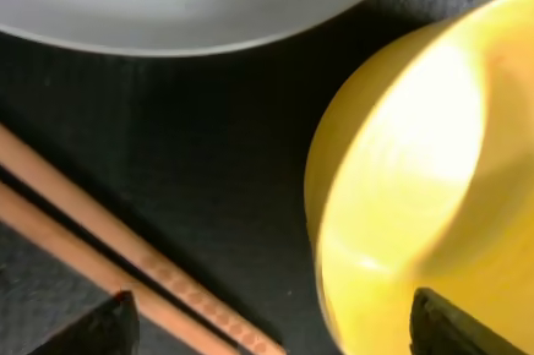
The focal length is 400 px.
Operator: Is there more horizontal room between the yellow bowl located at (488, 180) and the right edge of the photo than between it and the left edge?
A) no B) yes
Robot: A
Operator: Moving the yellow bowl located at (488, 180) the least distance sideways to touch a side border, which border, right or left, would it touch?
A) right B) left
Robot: A
